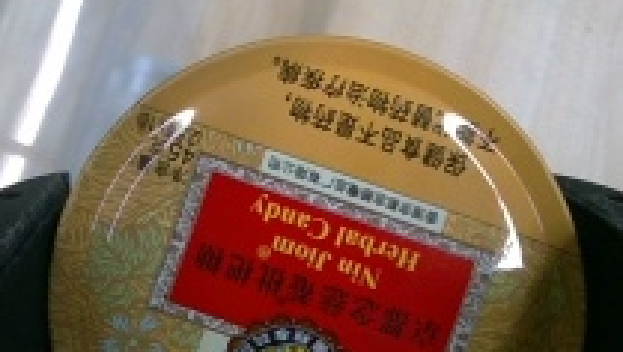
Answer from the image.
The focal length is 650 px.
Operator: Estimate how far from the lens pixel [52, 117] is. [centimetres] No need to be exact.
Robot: It's 23 centimetres away.
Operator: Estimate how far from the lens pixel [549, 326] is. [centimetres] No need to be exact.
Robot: It's 8 centimetres away.
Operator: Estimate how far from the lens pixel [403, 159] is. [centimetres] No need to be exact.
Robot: It's 8 centimetres away.
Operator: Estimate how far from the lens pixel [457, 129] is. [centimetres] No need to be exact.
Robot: It's 8 centimetres away.
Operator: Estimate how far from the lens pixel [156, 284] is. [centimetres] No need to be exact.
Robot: It's 8 centimetres away.
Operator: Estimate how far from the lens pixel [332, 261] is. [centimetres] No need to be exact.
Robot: It's 8 centimetres away.
